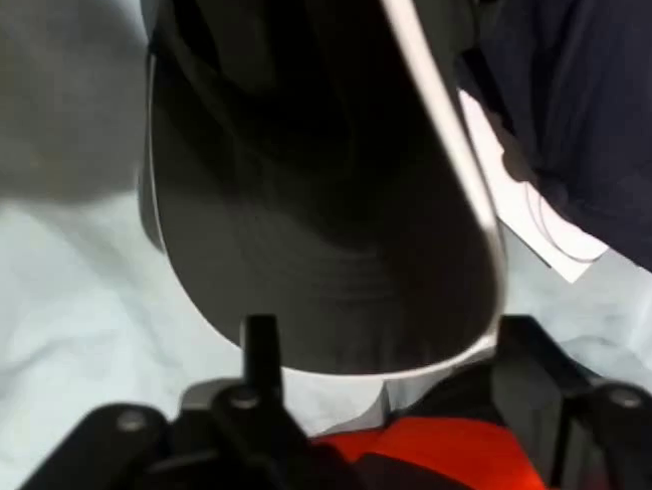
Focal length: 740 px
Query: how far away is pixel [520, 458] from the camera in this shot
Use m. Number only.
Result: 0.307
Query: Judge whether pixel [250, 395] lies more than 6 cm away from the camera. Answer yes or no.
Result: Yes
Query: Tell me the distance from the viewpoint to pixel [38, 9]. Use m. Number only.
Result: 0.253
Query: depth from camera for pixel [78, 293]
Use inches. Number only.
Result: 11.8
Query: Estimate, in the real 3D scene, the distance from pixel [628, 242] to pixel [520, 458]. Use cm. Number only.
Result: 9.9
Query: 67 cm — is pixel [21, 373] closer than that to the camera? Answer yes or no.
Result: Yes
